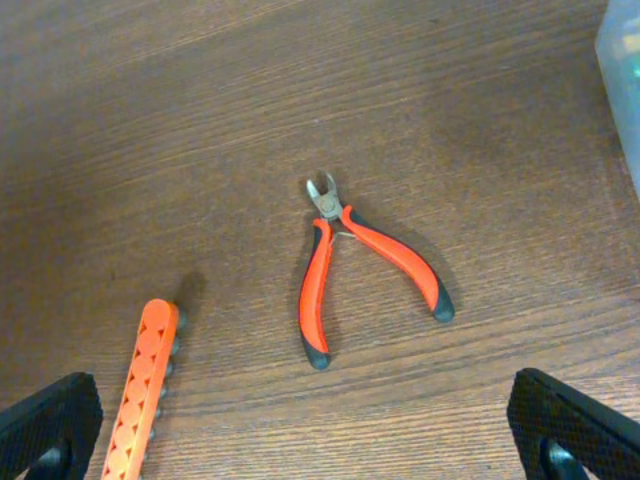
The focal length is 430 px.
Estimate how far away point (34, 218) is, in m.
0.336
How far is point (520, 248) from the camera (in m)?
0.222
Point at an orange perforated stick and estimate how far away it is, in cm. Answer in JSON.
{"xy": [156, 344], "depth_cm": 24.8}
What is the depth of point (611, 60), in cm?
21.9
